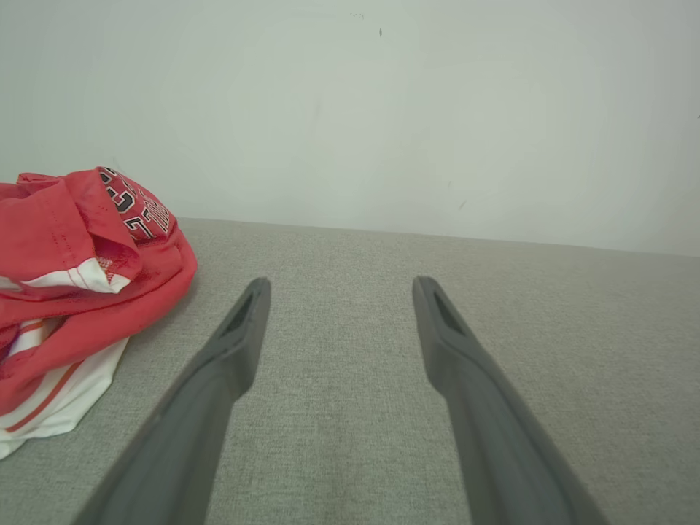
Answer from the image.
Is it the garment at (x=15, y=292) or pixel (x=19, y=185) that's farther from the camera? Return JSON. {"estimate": "pixel (x=19, y=185)"}
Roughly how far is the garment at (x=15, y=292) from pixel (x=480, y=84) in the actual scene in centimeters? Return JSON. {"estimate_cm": 61.2}
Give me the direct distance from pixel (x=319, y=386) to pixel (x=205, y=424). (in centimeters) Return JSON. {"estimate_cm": 16.6}
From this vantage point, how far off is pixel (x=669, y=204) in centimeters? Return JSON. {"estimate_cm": 66.2}
